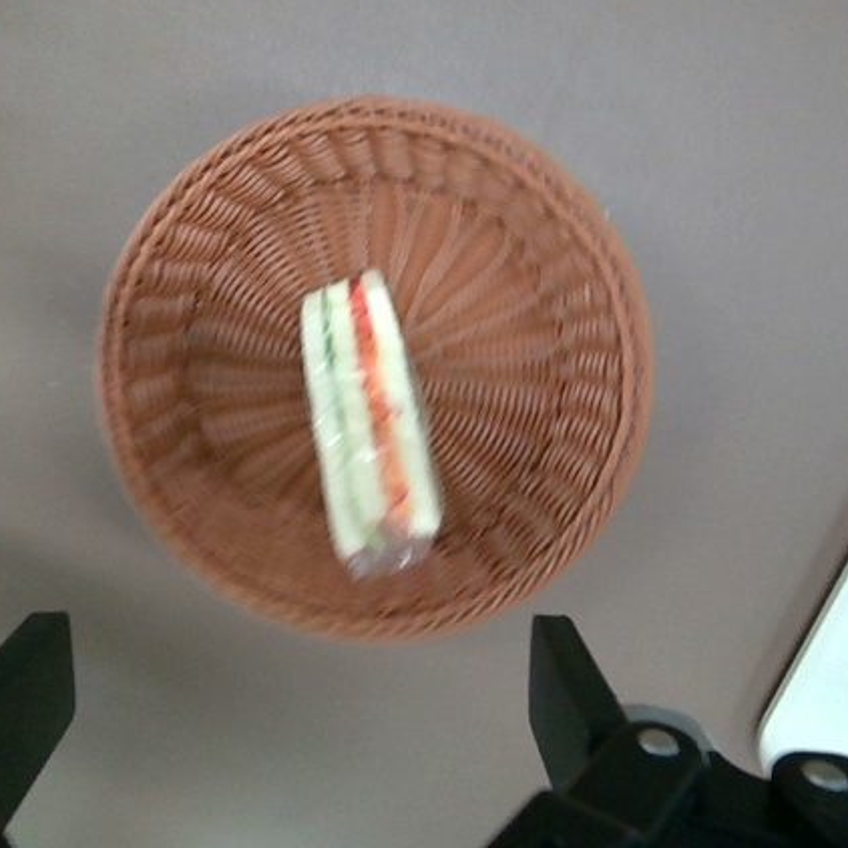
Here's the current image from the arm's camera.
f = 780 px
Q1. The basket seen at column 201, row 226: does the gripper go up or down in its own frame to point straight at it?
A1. up

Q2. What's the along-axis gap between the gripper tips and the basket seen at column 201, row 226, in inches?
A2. 10.6 in

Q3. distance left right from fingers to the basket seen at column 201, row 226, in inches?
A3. 2.9 in left

